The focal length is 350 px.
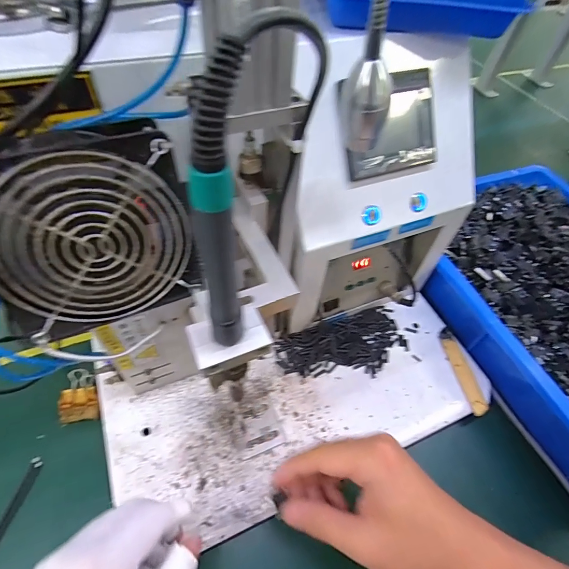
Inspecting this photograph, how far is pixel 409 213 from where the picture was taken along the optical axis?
12.88 inches

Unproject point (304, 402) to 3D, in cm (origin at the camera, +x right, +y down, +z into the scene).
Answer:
(2.1, 12.4, 37.2)

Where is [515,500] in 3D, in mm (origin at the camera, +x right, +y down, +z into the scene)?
(231, 216, 354)

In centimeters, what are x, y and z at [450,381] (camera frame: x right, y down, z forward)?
(18.5, 10.8, 39.4)

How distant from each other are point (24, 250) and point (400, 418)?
353 mm

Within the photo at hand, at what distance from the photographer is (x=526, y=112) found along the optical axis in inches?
38.13

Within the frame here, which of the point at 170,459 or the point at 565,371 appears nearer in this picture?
the point at 170,459

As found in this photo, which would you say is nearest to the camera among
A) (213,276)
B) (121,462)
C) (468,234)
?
(213,276)

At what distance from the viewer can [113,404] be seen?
35.6cm

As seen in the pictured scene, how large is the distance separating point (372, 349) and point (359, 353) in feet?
0.06

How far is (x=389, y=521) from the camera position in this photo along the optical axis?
238 mm

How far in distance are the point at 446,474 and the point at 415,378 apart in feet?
0.33

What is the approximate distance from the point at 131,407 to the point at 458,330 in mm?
379

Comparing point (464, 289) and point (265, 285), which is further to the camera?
point (464, 289)

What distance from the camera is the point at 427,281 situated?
1.465 ft

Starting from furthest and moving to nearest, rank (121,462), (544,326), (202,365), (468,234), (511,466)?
(468,234), (544,326), (511,466), (121,462), (202,365)

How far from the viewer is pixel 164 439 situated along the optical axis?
0.34 m

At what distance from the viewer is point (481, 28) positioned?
29.5 cm

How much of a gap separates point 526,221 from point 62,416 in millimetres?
607

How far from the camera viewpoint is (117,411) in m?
0.35

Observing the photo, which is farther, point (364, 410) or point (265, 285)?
point (364, 410)

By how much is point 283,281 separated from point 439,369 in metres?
0.27

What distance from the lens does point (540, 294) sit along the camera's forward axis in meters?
0.43
